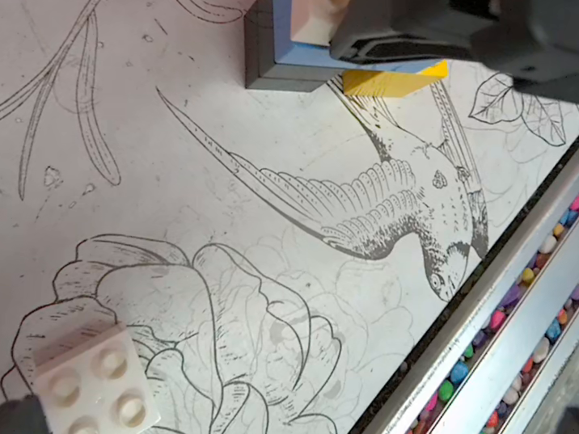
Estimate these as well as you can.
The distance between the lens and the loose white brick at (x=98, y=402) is 19.2 centimetres.
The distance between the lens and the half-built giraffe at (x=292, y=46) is 17.7 centimetres.
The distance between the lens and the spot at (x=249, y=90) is 23.4 centimetres.
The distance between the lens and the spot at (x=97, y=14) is 21.3 centimetres.
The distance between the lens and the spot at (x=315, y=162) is 24.4 centimetres.
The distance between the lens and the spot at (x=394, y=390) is 25.3 centimetres.
